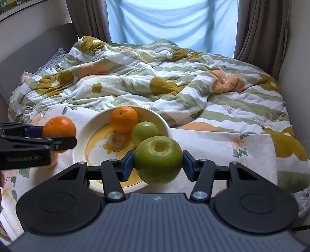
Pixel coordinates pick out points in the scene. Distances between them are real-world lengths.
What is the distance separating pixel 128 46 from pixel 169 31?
42.3 cm

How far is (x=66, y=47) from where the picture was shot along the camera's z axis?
1.212m

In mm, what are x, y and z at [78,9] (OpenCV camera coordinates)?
(-843, -1174, 1032)

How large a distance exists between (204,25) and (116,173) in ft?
4.626

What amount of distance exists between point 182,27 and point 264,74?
844 millimetres

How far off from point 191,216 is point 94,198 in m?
0.041

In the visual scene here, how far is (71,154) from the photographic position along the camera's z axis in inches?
10.97

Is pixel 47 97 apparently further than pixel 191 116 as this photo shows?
Yes

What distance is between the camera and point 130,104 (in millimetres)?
661

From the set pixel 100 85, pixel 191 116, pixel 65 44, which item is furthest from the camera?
pixel 65 44

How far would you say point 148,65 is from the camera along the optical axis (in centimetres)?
83.2

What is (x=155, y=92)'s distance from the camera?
680mm

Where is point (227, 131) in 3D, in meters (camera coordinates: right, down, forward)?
(0.249, 0.045, 0.462)

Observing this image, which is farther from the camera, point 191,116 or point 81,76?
point 81,76

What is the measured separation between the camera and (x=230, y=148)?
0.269 meters

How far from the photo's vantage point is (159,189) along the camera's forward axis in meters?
0.225

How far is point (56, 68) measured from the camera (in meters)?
0.897
